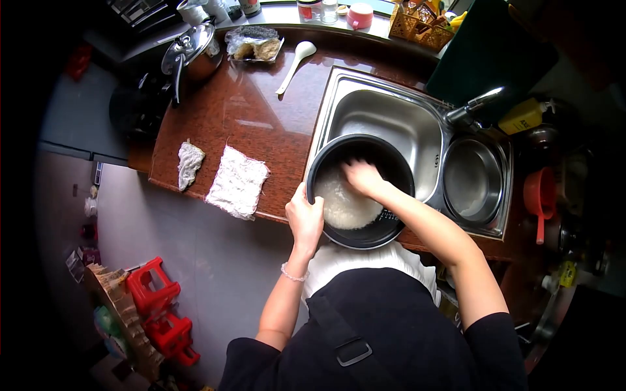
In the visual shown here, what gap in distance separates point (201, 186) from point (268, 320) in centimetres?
44.8

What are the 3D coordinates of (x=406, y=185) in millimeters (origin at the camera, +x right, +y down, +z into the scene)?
(151, -26, 424)

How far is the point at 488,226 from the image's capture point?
62.0cm

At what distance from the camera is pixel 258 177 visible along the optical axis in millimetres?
522

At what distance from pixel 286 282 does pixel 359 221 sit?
10.02 inches

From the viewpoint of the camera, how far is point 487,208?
0.687m

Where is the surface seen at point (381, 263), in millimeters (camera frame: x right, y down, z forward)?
(89, 134, 392)

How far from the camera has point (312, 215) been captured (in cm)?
34.0

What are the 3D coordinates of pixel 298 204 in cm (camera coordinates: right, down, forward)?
(-6.9, 1.1, 34.1)

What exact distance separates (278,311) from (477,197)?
0.805 m

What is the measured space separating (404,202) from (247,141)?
457mm

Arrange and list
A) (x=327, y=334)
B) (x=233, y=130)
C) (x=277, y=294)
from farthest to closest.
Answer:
(x=233, y=130) → (x=277, y=294) → (x=327, y=334)

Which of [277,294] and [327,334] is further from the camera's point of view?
[277,294]

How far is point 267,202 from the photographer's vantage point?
1.741 feet

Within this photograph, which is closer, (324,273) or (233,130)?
(324,273)

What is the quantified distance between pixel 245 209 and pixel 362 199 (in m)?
0.323

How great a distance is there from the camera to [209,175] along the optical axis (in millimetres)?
518

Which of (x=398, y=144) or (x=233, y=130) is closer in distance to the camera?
(x=233, y=130)

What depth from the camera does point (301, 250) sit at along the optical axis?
0.330m

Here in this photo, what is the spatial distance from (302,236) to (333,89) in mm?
458

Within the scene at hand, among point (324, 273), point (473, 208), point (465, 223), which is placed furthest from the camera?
point (473, 208)

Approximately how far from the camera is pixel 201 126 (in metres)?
0.519

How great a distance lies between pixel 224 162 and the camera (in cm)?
51.8
